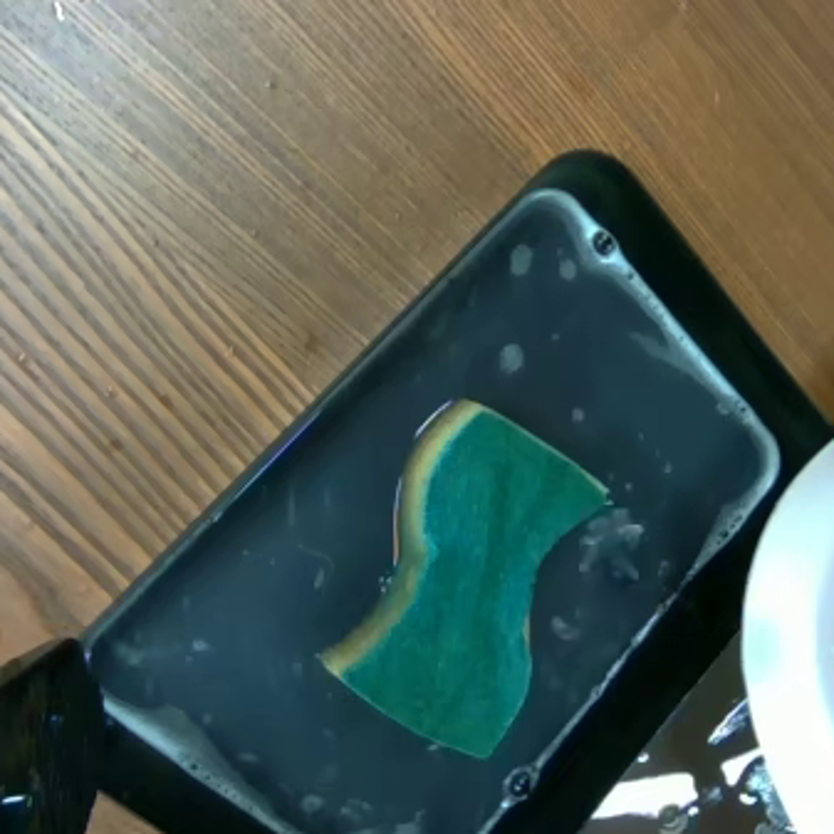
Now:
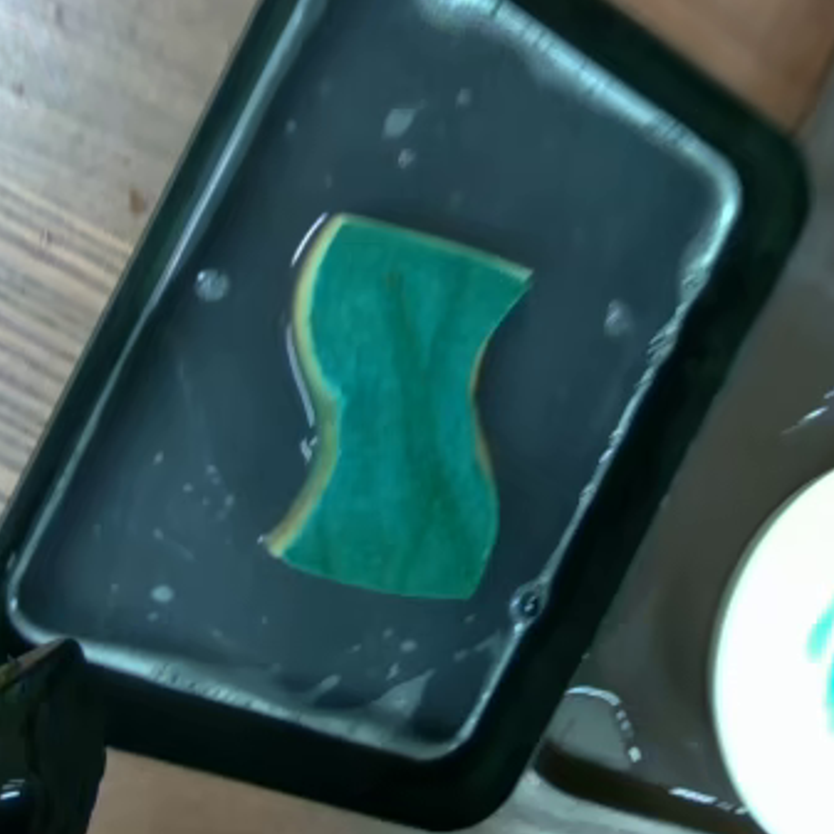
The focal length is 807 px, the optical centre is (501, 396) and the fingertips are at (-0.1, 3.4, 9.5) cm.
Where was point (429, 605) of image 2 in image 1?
[451, 756]
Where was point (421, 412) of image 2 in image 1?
[492, 582]
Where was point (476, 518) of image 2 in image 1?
[510, 687]
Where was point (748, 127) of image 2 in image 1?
[798, 416]
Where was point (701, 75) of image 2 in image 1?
[781, 373]
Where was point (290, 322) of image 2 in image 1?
[403, 479]
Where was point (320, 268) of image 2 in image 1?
[450, 442]
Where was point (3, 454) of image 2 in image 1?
[126, 518]
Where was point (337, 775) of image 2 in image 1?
out of view
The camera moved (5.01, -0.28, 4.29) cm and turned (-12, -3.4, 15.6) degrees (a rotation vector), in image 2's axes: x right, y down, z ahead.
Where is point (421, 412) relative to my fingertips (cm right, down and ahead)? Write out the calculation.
Same point in image 1: (492, 582)
Lens distortion: small
With the camera's turn undone = (492, 582) rotated by (12, 3.4, -15.6) degrees = (566, 401)
Parallax in x = 566 - 421 = 145 px
Pixels from centre = 566 - 501 = 65 px
Depth = (focal length * move right - pixels from centre * move ahead) / parallax = (807 * 5.01 - 65 * 4.29) / 145 = (4043.07 - 278.85) / 145 = 3764.22 / 145 = 26.0 cm
Right of the camera = (x - centre x) * depth / focal length = (421 - 501) * 26.0 / 807 = -2.6 cm
Down from the camera = (y - centre y) * depth / focal length = (412 - 396) * 26.0 / 807 = 0.5 cm
Offset = (right, down, depth) - fingertips = (-2.6, 0.5, 26.0) - (-0.1, 3.4, 9.5) = (-2.5, -2.9, 16.5) cm
Between the fingers? no
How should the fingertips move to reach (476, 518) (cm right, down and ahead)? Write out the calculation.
Same point in image 1: (510, 687)
Lens distortion: small
With the camera's turn undone = (510, 687) rotated by (12, 3.4, -15.6) degrees = (608, 491)
Parallax in x = 608 - 476 = 132 px
Pixels from centre = 608 - 501 = 107 px
Depth = (focal length * move right - pixels from centre * move ahead) / parallax = (807 * 5.01 - 107 * 4.29) / 132 = (4043.07 - 459.03) / 132 = 3584.04 / 132 = 27.2 cm
Right of the camera = (x - centre x) * depth / focal length = (476 - 501) * 27.2 / 807 = -0.8 cm
Down from the camera = (y - centre y) * depth / focal length = (518 - 396) * 27.2 / 807 = 4.1 cm
Offset = (right, down, depth) - fingertips = (-0.8, 4.1, 27.2) - (-0.1, 3.4, 9.5) = (-0.7, 0.7, 17.7) cm
Between the fingers? no
